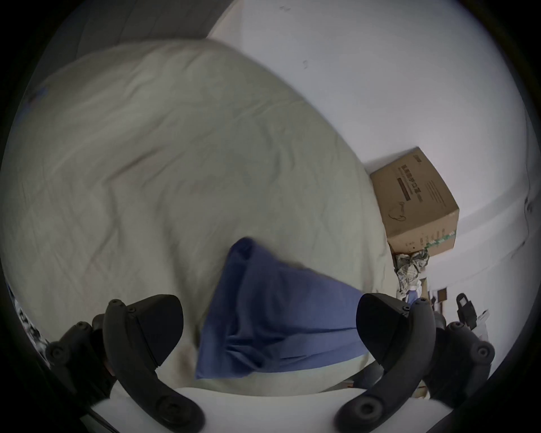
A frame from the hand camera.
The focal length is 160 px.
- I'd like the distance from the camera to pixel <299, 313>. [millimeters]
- The depth is 190 millimeters.
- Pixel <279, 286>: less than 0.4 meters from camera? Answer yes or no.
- yes
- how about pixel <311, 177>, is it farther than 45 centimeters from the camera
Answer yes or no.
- no
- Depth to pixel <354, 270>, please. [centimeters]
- The camera is 34.9 centimeters from pixel <354, 270>.
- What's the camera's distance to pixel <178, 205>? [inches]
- The depth is 5.9 inches.
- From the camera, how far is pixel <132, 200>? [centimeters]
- Looks like 11.8 centimeters.
